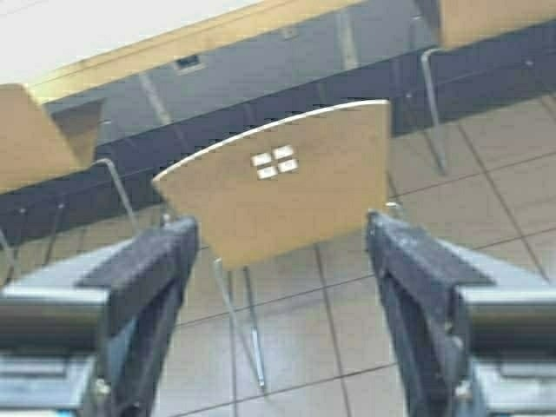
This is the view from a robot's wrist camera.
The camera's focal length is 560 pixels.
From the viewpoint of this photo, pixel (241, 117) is 1.97 metres away.
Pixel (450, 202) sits 1.61 metres from the camera.
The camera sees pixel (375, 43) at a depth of 1.83 metres.
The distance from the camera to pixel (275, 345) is 1.45 metres.
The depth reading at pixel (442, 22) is 1.35 metres.
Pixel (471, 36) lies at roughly 1.39 metres from the camera.
